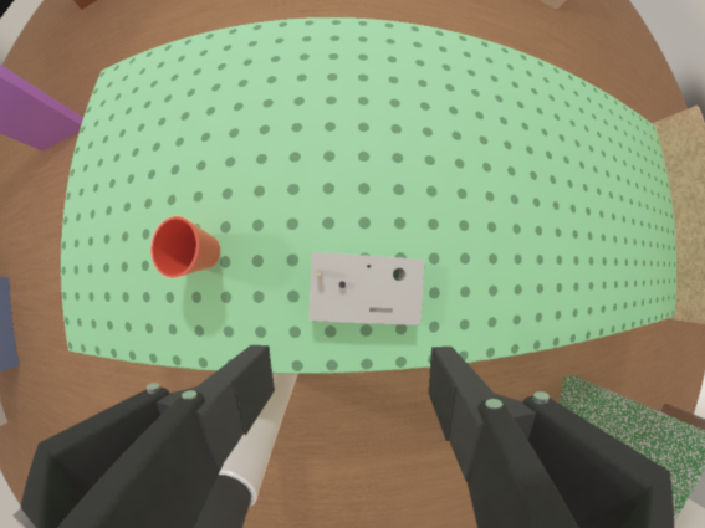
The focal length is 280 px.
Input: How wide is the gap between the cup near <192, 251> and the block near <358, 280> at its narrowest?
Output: approx. 12.0 cm
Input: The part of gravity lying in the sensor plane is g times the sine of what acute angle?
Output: approx. 3 degrees
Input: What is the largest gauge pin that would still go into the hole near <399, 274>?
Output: approx. 1.6 cm
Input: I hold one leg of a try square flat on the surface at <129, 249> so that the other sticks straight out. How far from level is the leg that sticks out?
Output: approx. 90 degrees
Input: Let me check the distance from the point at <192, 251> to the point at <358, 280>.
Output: approx. 22.4 cm
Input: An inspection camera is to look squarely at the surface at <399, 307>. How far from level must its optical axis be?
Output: approx. 89 degrees
